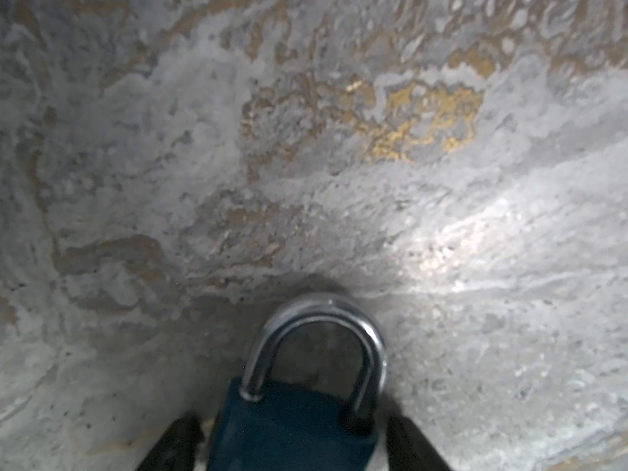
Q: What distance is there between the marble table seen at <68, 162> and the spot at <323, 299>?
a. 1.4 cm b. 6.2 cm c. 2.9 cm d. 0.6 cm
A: b.
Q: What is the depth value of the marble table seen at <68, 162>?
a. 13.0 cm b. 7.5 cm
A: b.
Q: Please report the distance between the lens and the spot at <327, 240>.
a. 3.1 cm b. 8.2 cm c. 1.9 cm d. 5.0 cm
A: b.
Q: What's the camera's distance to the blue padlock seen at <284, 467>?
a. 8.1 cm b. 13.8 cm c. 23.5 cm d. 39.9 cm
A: a.
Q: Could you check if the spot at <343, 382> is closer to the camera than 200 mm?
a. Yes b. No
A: a.
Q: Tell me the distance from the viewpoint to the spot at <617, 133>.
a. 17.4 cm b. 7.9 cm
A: b.
